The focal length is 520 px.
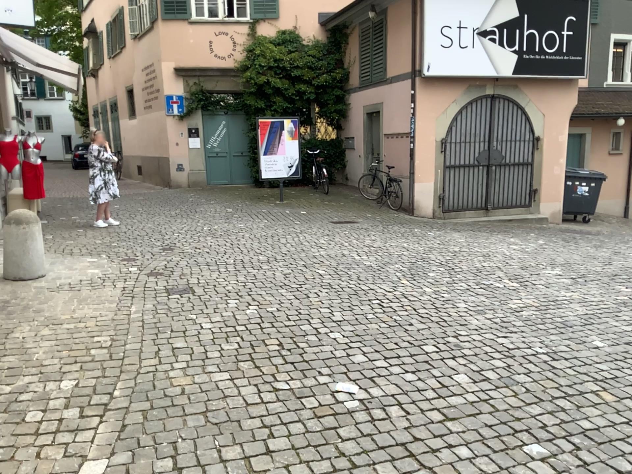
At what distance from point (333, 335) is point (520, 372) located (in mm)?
1329

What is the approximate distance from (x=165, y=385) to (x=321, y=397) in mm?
923

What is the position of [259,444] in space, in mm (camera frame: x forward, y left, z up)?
(2533, 249, -1003)

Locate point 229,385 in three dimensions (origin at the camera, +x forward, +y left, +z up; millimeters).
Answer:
(3123, 484, -883)

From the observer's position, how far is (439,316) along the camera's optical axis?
4.51m

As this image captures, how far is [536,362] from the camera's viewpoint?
362 cm

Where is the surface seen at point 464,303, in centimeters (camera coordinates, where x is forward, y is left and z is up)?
(486, -143, -62)

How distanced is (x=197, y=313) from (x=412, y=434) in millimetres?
2268

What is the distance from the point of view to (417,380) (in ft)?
10.8

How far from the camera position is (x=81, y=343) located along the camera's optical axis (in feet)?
12.0

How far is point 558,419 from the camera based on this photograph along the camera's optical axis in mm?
2875

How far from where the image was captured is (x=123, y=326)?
4.01 meters

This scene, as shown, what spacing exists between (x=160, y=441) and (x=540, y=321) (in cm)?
334

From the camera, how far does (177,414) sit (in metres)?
2.78

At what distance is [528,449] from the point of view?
2588mm

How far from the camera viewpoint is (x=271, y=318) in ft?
14.1

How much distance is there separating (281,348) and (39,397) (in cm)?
153
